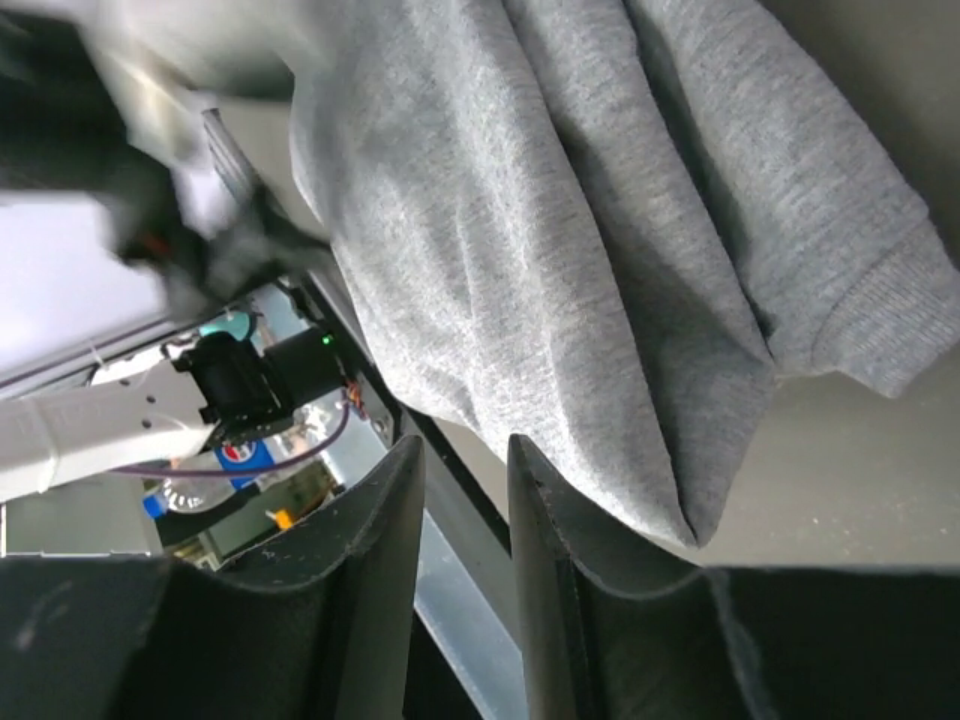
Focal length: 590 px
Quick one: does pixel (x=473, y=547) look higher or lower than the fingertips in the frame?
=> Lower
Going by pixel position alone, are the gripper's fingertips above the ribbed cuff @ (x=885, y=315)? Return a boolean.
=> False
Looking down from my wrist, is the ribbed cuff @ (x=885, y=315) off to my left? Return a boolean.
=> False
